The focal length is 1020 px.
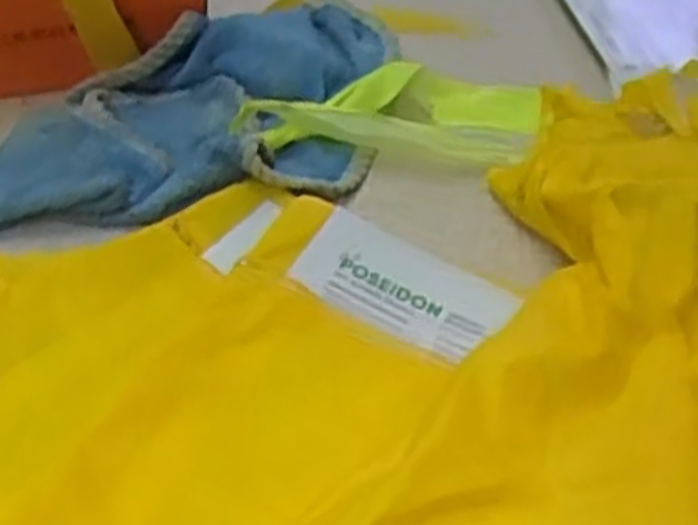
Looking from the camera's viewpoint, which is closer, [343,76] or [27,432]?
[27,432]

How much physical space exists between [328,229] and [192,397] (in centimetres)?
12.2

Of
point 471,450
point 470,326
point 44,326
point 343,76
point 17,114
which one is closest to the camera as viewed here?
point 471,450

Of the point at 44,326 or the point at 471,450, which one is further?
the point at 44,326

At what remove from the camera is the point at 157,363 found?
18.08 inches

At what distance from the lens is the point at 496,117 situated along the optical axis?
662 mm

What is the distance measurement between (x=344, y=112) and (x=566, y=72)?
0.834 feet

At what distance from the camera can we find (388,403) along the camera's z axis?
0.47 metres

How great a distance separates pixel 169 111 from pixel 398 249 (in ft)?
0.55

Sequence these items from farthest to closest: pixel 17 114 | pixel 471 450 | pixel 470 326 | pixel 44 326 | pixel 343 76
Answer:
pixel 343 76
pixel 17 114
pixel 470 326
pixel 44 326
pixel 471 450

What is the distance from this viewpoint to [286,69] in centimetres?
61.8

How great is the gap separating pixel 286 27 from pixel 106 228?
189 millimetres

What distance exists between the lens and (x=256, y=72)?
613 mm

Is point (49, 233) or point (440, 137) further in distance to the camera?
point (440, 137)

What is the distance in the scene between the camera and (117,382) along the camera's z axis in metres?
0.44

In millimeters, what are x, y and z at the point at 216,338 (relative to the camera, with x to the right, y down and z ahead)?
(-63, 36, 479)

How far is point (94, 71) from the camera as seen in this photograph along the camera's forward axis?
60.4cm

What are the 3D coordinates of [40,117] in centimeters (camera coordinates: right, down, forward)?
(-17.6, -8.2, 56.2)

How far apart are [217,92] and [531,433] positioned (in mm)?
298

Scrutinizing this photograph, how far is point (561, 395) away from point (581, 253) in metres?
0.14

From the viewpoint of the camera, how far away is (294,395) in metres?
0.46

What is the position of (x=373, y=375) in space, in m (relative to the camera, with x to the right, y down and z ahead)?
(0.011, 0.052, 0.480)

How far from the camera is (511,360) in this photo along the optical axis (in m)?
0.42
